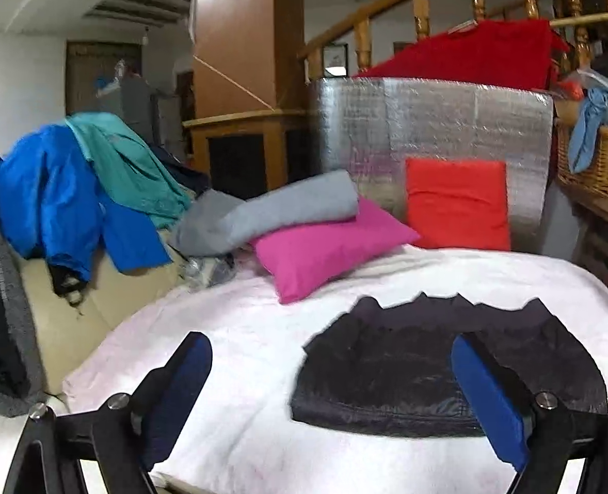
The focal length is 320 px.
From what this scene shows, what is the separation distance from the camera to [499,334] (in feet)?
1.514

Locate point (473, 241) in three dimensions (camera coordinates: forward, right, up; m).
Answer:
(0.960, 0.570, 0.017)

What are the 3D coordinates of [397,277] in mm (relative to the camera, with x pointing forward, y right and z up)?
(798, 242, -80)

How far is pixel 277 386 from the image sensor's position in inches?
19.18

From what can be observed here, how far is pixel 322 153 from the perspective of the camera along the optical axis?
1293 millimetres

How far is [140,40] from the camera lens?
12.597ft

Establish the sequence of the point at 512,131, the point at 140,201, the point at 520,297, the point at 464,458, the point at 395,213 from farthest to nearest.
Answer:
1. the point at 395,213
2. the point at 512,131
3. the point at 140,201
4. the point at 520,297
5. the point at 464,458

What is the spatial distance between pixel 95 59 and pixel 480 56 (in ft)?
15.733

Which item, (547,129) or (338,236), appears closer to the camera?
(338,236)

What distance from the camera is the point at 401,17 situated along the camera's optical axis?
3448 mm

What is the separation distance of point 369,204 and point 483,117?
64.9 cm

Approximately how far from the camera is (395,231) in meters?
0.802

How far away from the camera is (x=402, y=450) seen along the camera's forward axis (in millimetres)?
354

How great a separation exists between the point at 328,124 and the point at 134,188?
802mm

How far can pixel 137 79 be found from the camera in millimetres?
3570

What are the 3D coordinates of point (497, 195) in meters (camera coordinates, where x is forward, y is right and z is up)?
(1.001, 0.712, 0.193)

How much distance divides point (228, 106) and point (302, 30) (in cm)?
52.7

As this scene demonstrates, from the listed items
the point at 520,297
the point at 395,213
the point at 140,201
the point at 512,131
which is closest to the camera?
the point at 520,297

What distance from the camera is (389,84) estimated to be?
42.59 inches

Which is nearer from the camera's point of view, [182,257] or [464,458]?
[464,458]

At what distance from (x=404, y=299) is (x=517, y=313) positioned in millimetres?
268

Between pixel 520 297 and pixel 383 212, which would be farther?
pixel 383 212

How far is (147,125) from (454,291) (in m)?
4.619
